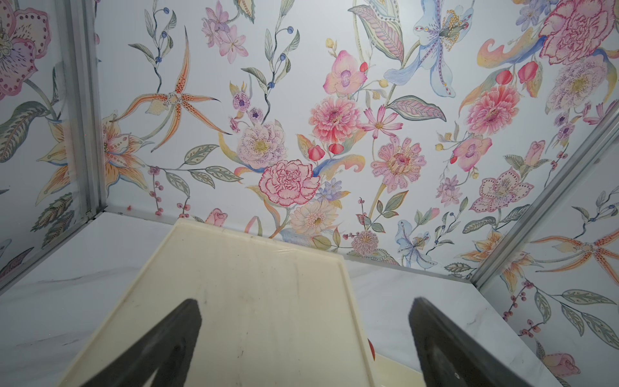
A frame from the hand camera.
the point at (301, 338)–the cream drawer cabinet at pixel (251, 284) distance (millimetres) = 60
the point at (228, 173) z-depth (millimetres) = 547
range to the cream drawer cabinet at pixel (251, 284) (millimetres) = 199
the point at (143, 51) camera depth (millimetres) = 424
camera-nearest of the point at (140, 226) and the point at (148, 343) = point at (148, 343)
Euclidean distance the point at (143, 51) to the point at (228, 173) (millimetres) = 278
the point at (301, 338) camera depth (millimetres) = 174
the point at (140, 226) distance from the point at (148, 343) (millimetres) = 545
